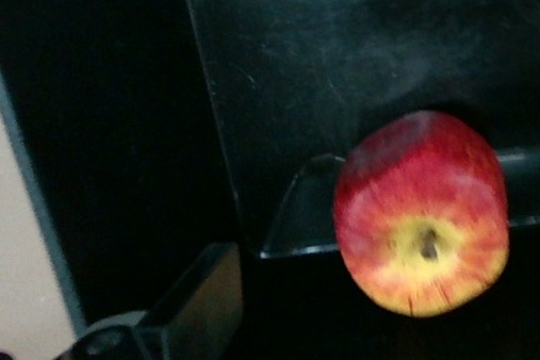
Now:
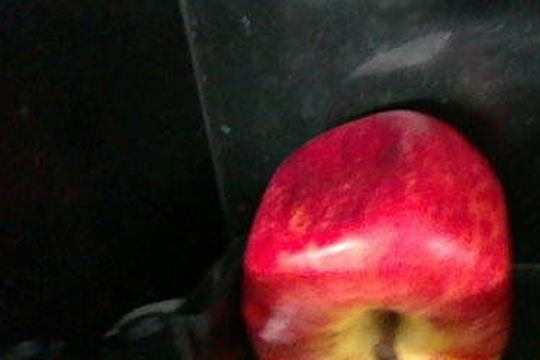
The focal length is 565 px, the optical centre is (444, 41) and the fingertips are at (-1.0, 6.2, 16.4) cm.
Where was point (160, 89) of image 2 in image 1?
[202, 132]
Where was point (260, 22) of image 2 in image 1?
[262, 78]
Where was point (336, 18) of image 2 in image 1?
[315, 69]
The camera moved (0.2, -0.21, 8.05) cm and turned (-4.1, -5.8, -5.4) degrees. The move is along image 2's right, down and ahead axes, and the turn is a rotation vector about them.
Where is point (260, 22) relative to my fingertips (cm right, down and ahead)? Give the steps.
Same point in image 1: (262, 78)
Lens distortion: small
With the camera's turn undone = (262, 78) rotated by (4.1, 5.8, 5.4) degrees = (323, 23)
Disparity in x = 323 - 260 = 63 px
Pixels from centre = 323 - 444 = -121 px
Depth = (focal length · move right - pixels from centre · move ahead) / disparity = (565 · 0.2 - (-121) · 8.05) / 63 = (113 - (-974.05)) / 63 = 1087.05 / 63 = 17.3 cm
Right of the camera = (x - centre x) · depth / focal length = (260 - 444) · 17.3 / 565 = -5.6 cm
Down from the camera = (y - centre y) · depth / focal length = (22 - 41) · 17.3 / 565 = -0.6 cm
From the fingertips = (right, down, depth) - fingertips = (-5.6, -0.6, 17.3) - (-1.0, 6.2, 16.4) = (-4.6, -6.8, 0.9) cm
Is that point where the fingertips would close? no
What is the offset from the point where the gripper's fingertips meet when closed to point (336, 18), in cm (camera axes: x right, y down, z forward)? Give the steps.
Same point in image 1: (315, 69)
Lens distortion: small
With the camera's turn undone = (315, 69) rotated by (4.1, 5.8, 5.4) degrees = (374, 19)
Disparity in x = 374 - 336 = 38 px
Pixels from centre = 374 - 444 = -70 px
Depth = (focal length · move right - pixels from centre · move ahead) / disparity = (565 · 0.2 - (-70) · 8.05) / 38 = (113 - (-563.5)) / 38 = 676.5 / 38 = 17.8 cm
Right of the camera = (x - centre x) · depth / focal length = (336 - 444) · 17.8 / 565 = -3.4 cm
Down from the camera = (y - centre y) · depth / focal length = (18 - 41) · 17.8 / 565 = -0.7 cm
From the fingertips = (right, down, depth) - fingertips = (-3.4, -0.7, 17.8) - (-1.0, 6.2, 16.4) = (-2.4, -6.9, 1.4) cm
Is that point where the fingertips would close? no
